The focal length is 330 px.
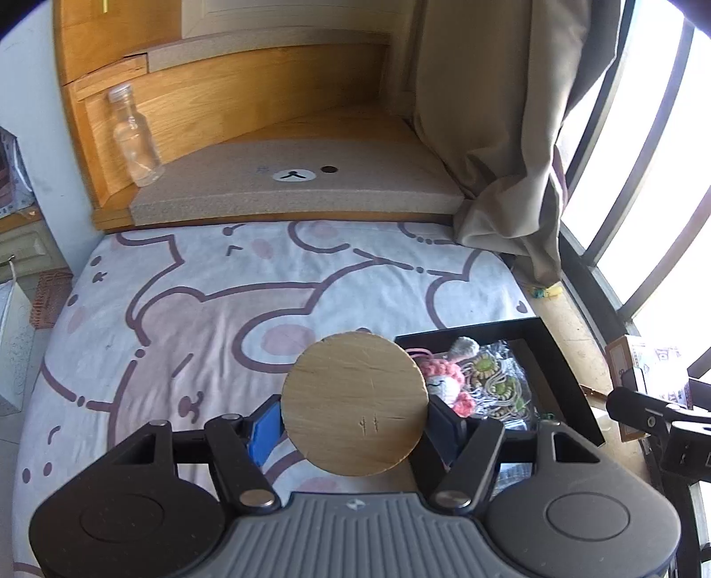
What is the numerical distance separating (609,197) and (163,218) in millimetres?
746

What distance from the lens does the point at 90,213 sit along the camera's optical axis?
1.361 feet

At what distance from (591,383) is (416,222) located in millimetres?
416

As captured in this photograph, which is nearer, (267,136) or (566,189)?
(566,189)

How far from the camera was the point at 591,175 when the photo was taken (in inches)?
17.43

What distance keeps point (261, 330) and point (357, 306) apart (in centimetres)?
12.3

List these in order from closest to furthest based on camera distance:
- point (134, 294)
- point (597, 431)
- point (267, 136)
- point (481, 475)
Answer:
point (481, 475), point (597, 431), point (134, 294), point (267, 136)

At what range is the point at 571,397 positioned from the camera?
12.23 inches

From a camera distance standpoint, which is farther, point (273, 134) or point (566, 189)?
point (273, 134)

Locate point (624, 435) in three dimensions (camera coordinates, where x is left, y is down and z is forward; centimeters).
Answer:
(-14.9, 6.2, 12.9)

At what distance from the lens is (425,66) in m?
0.511

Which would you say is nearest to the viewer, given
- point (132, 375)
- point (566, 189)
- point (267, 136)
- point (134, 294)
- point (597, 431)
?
point (597, 431)

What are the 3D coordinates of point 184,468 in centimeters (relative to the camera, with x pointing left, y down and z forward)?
(16.1, 13.7, 26.2)

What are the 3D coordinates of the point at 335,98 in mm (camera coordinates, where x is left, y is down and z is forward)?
(49, -595, 728)

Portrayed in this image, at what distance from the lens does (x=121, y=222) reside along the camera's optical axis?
0.428 m

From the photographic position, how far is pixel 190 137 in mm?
498

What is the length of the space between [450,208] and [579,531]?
1.799ft

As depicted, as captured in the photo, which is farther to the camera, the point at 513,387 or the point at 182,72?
the point at 182,72

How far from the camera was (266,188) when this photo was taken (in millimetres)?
453

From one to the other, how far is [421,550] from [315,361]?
0.338 feet

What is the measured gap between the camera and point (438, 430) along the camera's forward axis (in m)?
0.122

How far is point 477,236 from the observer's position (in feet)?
1.709

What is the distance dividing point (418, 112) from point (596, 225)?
0.422m
